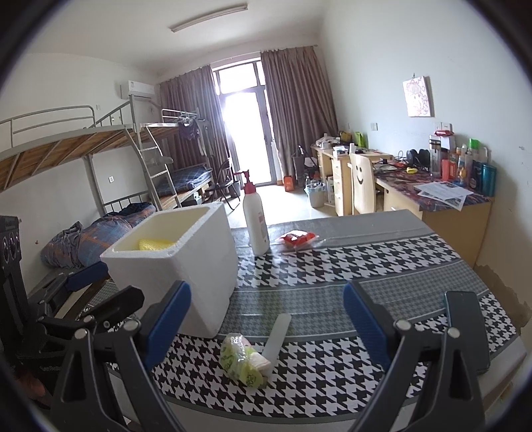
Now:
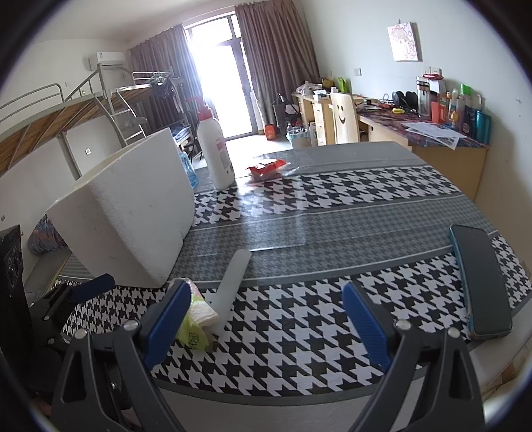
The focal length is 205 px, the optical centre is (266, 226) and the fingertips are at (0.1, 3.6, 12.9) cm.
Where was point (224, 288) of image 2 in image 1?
[271, 343]
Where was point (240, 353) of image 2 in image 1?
[285, 389]
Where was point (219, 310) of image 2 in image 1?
[270, 359]
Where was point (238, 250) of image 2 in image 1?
[280, 314]
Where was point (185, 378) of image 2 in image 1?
[240, 408]
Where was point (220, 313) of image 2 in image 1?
[271, 361]
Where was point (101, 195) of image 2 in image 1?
[180, 268]
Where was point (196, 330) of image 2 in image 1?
[255, 373]
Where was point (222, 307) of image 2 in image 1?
[271, 357]
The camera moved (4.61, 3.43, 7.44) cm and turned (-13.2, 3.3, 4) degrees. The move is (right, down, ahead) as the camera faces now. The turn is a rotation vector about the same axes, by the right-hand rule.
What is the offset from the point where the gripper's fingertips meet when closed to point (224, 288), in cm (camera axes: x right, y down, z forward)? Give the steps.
Match in image 1: (271, 343)
Lens distortion: too large to triangulate
Depth by eye ~ 20.9 cm
Right of the camera ~ -4.5 cm
Down from the camera ~ 6.7 cm
Offset = (right, down, depth) - fingertips = (-4.5, 6.7, 20.9) - (0.1, 3.6, 12.9) = (-4.6, 3.1, 8.0) cm
If I closed now, would that point be between the fingertips? no
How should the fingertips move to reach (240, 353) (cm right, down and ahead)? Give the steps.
Match in image 1: (285, 389)
Lens distortion: too large to triangulate
Depth by eye ~ 15.6 cm
Right of the camera ~ -2.3 cm
Down from the camera ~ 11.4 cm
Offset = (right, down, depth) - fingertips = (-2.3, 11.4, 15.6) - (0.1, 3.6, 12.9) = (-2.4, 7.8, 2.7) cm
If I closed now, would that point be between the fingertips? no
